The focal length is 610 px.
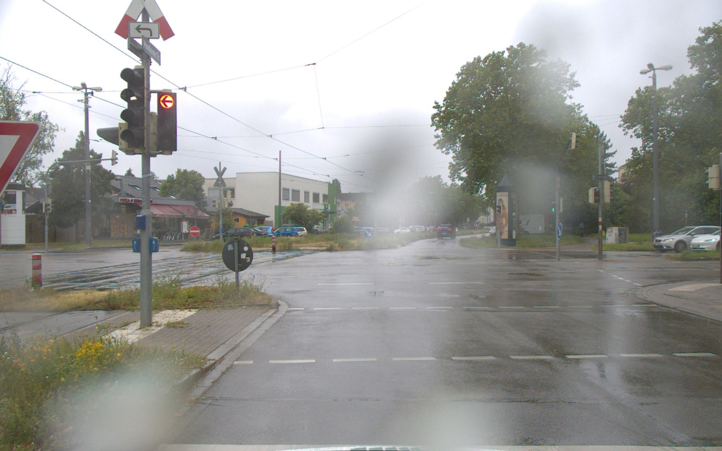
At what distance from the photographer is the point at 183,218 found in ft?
222

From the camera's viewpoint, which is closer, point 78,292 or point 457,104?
point 78,292

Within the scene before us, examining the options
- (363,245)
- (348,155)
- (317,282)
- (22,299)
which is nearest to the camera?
(22,299)

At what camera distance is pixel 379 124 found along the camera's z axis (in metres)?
35.8

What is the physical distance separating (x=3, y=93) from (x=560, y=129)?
43.3m

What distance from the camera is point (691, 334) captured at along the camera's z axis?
28.1 ft

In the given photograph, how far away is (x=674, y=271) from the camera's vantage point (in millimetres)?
18589

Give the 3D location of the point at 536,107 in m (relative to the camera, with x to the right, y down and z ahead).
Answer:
(13.33, -8.56, 47.70)

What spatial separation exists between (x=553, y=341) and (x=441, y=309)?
9.85 ft

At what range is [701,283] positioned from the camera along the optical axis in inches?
607

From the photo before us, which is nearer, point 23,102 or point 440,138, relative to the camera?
point 23,102

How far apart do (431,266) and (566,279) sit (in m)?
4.92

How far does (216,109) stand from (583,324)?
6.45m

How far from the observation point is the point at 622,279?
1716 centimetres

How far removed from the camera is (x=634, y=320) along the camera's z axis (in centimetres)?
994

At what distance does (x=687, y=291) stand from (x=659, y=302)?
182 centimetres

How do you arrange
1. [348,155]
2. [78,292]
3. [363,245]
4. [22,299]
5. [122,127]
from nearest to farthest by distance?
[122,127]
[22,299]
[78,292]
[363,245]
[348,155]

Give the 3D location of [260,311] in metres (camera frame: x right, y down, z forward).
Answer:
(-1.82, 1.46, 10.36)

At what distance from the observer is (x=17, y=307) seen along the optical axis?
34.8 feet

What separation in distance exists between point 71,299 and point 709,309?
471 inches

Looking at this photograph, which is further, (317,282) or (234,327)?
(317,282)

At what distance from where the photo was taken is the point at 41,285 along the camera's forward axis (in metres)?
13.3

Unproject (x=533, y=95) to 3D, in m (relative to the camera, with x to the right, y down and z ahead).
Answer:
(13.13, -9.53, 47.99)
